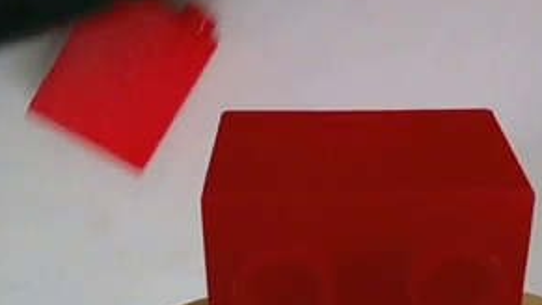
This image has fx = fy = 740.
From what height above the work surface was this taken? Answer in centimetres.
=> 19.9 centimeters.
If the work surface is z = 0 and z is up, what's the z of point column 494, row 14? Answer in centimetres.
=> 0.0 centimeters.
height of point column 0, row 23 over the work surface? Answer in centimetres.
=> 3.2 centimeters.
